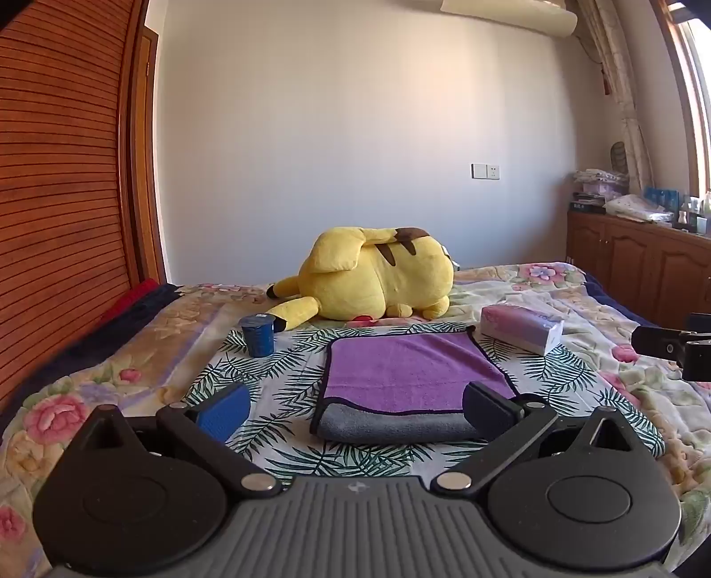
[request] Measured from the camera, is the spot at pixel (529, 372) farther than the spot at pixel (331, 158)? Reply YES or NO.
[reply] NO
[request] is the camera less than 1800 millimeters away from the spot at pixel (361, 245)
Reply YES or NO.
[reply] YES
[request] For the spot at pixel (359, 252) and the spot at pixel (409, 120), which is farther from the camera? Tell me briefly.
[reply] That would be the spot at pixel (409, 120).
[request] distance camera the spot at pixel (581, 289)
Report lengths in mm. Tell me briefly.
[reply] It's 925 millimeters away.
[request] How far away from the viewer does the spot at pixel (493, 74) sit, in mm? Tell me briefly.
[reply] Close to 1470 millimeters.
